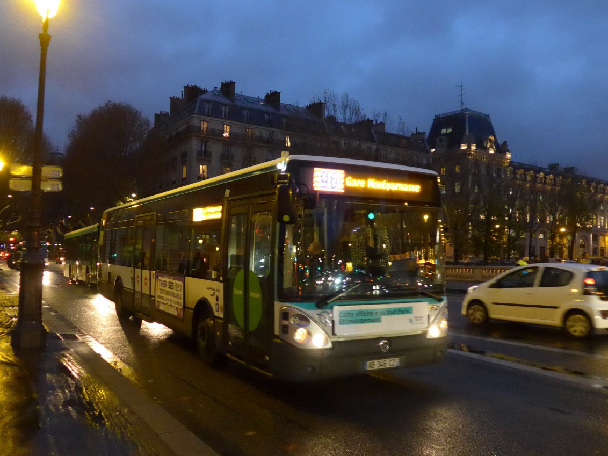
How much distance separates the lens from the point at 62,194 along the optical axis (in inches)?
2363

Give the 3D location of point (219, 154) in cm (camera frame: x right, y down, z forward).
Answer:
(-928, -802, 5845)

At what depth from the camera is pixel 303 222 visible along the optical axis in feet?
19.6

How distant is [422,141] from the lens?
5932 cm

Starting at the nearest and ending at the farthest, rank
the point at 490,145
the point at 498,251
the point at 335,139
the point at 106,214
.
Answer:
the point at 106,214
the point at 335,139
the point at 498,251
the point at 490,145

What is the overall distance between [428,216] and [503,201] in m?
40.0

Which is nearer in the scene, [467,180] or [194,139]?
[467,180]

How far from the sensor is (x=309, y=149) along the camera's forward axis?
103 feet

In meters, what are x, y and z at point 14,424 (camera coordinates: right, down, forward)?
(-2.83, 1.92, 5.20)

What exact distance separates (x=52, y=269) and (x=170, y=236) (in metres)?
50.8

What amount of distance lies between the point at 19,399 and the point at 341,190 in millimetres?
4393

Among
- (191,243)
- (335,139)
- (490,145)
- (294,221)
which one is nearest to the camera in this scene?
(294,221)

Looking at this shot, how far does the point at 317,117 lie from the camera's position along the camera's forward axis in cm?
3469

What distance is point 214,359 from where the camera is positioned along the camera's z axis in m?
7.97

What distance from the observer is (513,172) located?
186 feet

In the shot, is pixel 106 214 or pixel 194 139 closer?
pixel 106 214

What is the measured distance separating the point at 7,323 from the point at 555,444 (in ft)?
38.8

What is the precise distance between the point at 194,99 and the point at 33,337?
53709mm

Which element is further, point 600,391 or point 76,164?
point 76,164

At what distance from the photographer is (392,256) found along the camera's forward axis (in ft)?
21.1

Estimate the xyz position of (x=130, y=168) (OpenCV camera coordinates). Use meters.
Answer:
(-15.37, -5.25, 47.21)

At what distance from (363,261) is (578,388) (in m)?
3.29

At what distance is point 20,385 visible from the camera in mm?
6644
